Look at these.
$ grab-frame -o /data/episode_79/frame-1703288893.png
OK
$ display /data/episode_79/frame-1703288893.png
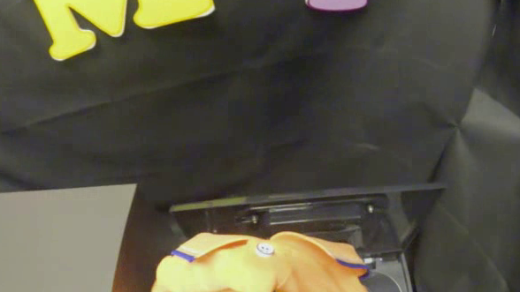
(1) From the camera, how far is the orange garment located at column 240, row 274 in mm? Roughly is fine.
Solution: From the viewpoint of this photo, the orange garment located at column 240, row 274 is 130 mm away.
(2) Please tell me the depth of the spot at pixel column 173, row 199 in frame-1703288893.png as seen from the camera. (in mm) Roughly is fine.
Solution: The distance between the lens and the spot at pixel column 173, row 199 in frame-1703288893.png is 1079 mm.
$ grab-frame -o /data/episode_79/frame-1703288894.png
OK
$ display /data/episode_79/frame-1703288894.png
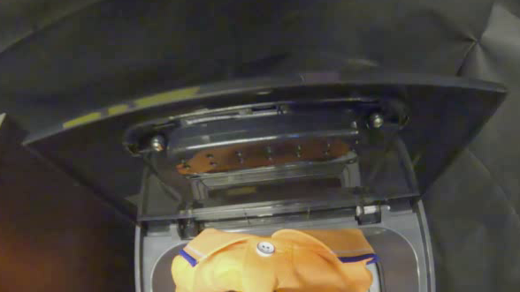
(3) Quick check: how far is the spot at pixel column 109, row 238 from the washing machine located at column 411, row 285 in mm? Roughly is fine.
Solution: Measured in 3D, the distance from the spot at pixel column 109, row 238 to the washing machine located at column 411, row 285 is 412 mm.
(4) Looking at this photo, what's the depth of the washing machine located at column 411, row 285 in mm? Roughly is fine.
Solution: Measured from the camera, the washing machine located at column 411, row 285 is 283 mm away.
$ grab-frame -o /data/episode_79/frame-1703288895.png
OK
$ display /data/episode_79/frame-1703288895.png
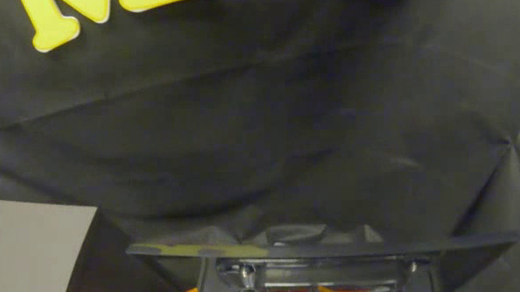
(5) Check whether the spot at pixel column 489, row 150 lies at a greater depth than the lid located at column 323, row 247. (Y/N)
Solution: Y
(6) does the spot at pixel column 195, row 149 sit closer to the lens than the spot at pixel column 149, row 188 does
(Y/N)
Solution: Y
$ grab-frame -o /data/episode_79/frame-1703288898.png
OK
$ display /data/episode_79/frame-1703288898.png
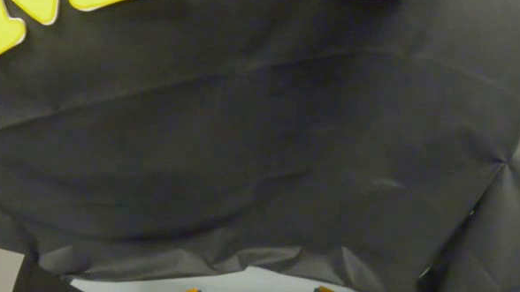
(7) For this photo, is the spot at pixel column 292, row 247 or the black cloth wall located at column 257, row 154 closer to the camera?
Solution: Out of the spot at pixel column 292, row 247 and the black cloth wall located at column 257, row 154, closest to the camera is the black cloth wall located at column 257, row 154.
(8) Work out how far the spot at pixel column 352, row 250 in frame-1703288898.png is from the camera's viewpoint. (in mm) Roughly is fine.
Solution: Relative to the camera, the spot at pixel column 352, row 250 in frame-1703288898.png sits at a depth of 885 mm.
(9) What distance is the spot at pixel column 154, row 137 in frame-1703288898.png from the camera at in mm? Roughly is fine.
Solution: The spot at pixel column 154, row 137 in frame-1703288898.png sits 527 mm from the camera.
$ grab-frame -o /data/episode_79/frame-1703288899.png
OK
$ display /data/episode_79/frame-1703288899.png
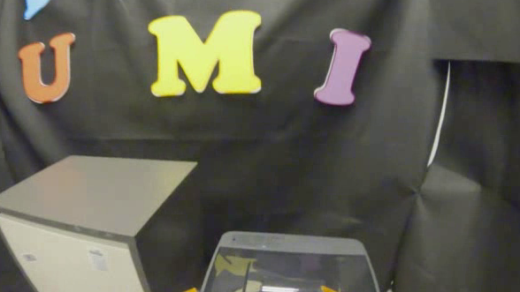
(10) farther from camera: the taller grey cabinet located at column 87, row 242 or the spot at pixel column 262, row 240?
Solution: Ranking the taller grey cabinet located at column 87, row 242 and the spot at pixel column 262, row 240 by depth, the farther comes out as the spot at pixel column 262, row 240.
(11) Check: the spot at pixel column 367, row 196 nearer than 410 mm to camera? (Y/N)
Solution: N
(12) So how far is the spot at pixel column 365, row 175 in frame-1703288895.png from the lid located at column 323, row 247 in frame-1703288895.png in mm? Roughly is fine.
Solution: The 3D distance between the spot at pixel column 365, row 175 in frame-1703288895.png and the lid located at column 323, row 247 in frame-1703288895.png comes to 656 mm.
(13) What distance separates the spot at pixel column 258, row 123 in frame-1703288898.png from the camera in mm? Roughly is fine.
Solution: The distance between the camera and the spot at pixel column 258, row 123 in frame-1703288898.png comes out to 545 mm.
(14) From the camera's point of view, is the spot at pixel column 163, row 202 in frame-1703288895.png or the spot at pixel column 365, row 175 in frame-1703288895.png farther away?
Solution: Between the spot at pixel column 365, row 175 in frame-1703288895.png and the spot at pixel column 163, row 202 in frame-1703288895.png, the more distant from the lens is the spot at pixel column 163, row 202 in frame-1703288895.png.
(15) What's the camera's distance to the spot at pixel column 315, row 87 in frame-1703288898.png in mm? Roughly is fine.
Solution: Measured from the camera, the spot at pixel column 315, row 87 in frame-1703288898.png is 496 mm away.
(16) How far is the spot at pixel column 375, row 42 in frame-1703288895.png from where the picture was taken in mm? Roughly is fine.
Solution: From the lens, the spot at pixel column 375, row 42 in frame-1703288895.png is about 485 mm away.
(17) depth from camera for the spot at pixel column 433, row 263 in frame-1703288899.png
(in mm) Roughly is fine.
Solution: Relative to the camera, the spot at pixel column 433, row 263 in frame-1703288899.png sits at a depth of 730 mm.
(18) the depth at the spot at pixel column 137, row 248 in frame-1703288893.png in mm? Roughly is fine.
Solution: The range from the camera to the spot at pixel column 137, row 248 in frame-1703288893.png is 322 mm.
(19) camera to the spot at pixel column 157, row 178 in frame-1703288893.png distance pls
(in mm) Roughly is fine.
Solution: The distance between the camera and the spot at pixel column 157, row 178 in frame-1703288893.png comes out to 938 mm.
